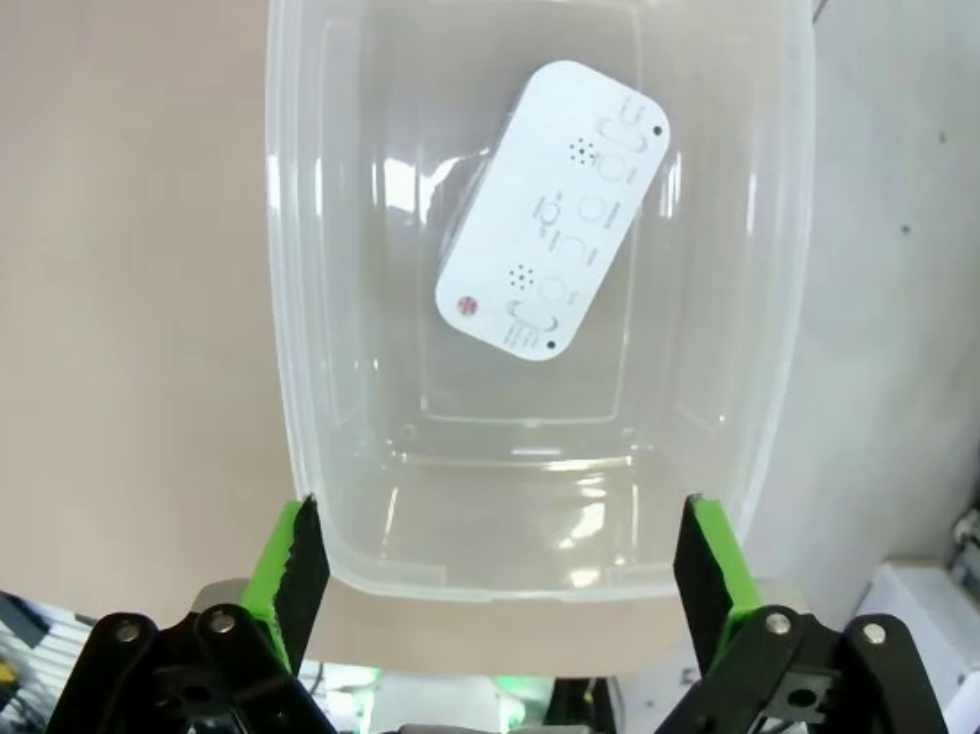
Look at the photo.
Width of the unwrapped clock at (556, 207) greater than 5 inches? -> nope
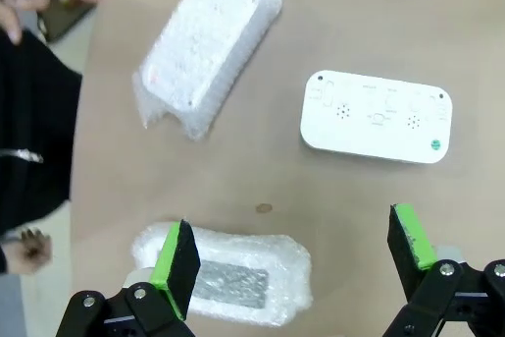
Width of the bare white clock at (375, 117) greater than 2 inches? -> yep
